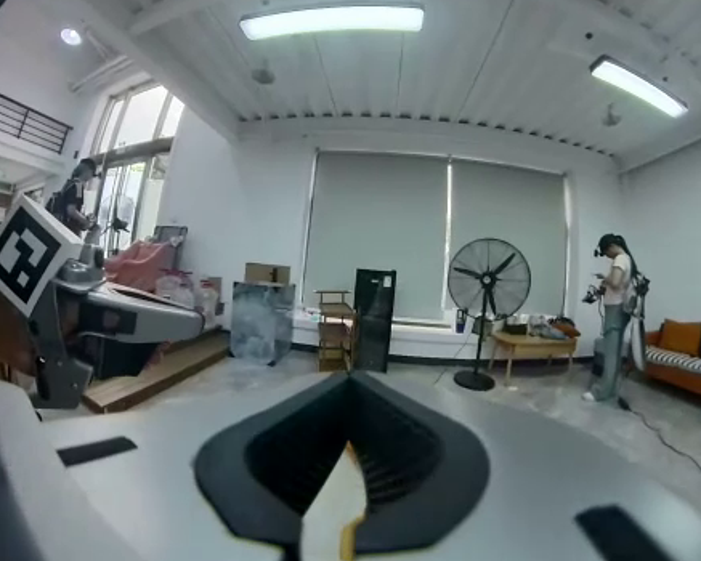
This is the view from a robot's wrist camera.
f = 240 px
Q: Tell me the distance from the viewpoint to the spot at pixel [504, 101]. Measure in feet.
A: 6.2 feet.
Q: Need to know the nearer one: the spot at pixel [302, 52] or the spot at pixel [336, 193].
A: The spot at pixel [302, 52].
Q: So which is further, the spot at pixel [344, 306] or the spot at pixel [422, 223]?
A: The spot at pixel [422, 223].
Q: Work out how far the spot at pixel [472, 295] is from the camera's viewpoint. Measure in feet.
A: 7.3 feet.
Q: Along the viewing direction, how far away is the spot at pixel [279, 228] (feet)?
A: 9.6 feet.
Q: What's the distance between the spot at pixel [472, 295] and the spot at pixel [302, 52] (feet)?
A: 9.1 feet.
